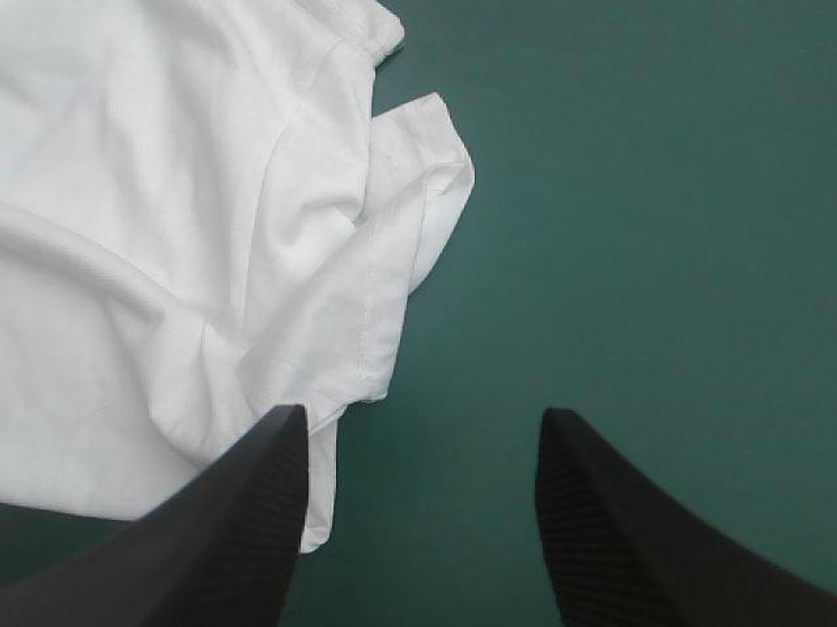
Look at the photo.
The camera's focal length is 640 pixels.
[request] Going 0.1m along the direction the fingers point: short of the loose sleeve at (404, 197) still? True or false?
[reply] True
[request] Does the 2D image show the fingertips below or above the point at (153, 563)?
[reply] Above
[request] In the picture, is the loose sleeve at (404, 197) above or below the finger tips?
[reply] Above
